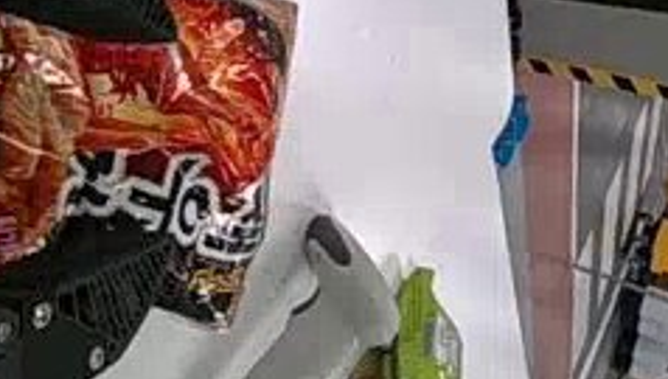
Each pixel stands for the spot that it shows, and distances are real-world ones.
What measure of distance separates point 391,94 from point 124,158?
0.917 ft

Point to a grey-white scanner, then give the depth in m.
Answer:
(307, 338), 0.404 m

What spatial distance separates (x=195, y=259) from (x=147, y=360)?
0.399 feet

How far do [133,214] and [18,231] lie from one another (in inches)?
1.97

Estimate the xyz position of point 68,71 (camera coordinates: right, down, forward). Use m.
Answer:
(-0.092, -0.042, 0.216)

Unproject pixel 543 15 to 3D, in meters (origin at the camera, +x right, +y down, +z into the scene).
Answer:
(0.865, -0.720, 2.412)

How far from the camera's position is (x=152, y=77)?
0.243 m

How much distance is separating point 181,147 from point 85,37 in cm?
5.7

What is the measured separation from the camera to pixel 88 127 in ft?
0.769

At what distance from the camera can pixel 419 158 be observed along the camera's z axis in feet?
1.847

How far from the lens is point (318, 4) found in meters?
0.381

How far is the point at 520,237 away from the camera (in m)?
3.820

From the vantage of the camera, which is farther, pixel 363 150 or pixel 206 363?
pixel 363 150

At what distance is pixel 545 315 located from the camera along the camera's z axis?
5.137 metres

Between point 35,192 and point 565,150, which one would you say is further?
point 565,150

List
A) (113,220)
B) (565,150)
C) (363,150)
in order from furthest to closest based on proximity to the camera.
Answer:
(565,150) → (363,150) → (113,220)

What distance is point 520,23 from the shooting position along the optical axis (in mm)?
2457

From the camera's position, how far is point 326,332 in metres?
0.405
